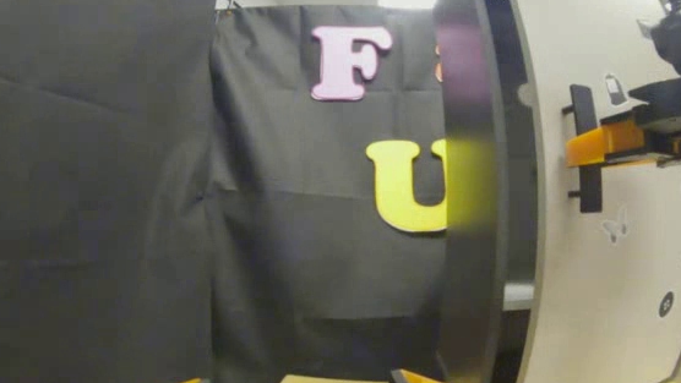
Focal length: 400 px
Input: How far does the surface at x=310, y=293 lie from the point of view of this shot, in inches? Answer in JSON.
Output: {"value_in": 38.9}
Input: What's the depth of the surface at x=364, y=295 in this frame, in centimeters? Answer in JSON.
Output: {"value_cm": 98.3}
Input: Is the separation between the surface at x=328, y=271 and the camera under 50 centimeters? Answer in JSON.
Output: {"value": false}
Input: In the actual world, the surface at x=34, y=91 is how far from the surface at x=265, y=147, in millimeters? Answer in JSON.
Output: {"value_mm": 655}
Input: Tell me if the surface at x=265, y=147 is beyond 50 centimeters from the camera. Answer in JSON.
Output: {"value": true}
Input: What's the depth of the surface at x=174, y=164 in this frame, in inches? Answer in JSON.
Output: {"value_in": 37.5}
